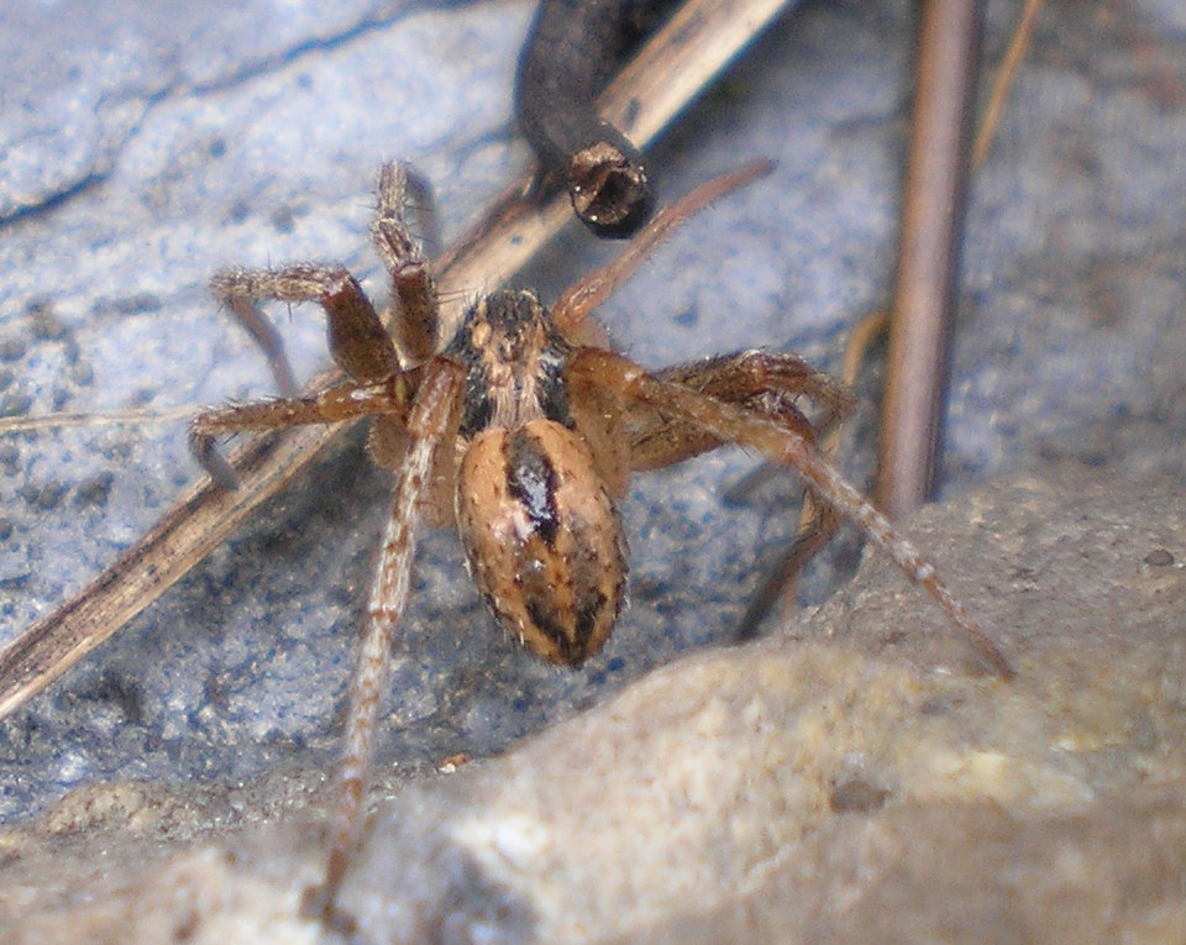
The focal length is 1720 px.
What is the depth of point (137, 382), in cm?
4.1
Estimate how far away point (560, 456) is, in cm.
3.3
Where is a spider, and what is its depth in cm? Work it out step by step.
Location: (524, 446)
Opposite edges: (197, 421), (938, 576)
Span in the image = sqrt((938 - 197)^2 + (576 - 421)^2) = 757 px
Actual span ≈ 1.5 cm
Depth = focal length * actual span / span in the image = 1720 * 1.5 / 757 = 3.4 cm
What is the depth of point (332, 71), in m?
0.04
